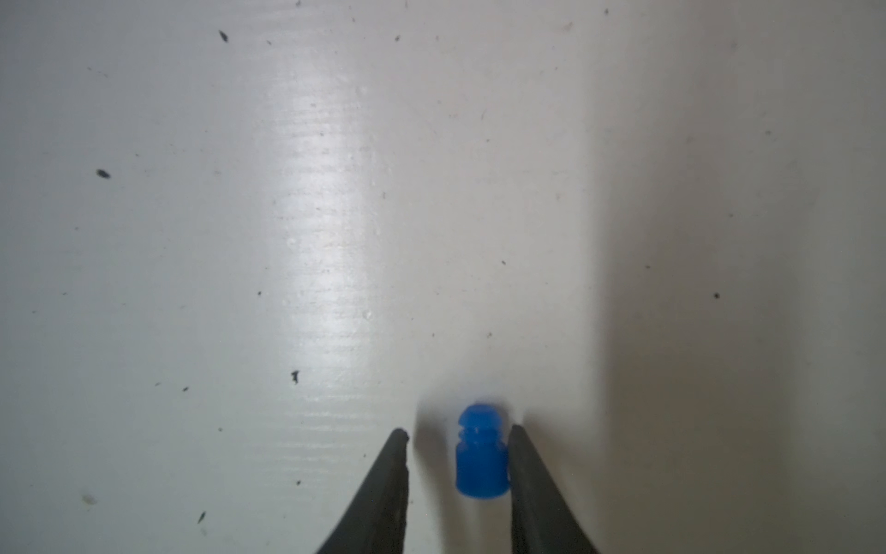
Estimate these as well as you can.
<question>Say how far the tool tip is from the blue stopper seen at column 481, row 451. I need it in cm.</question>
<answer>Around 1.0 centimeters</answer>
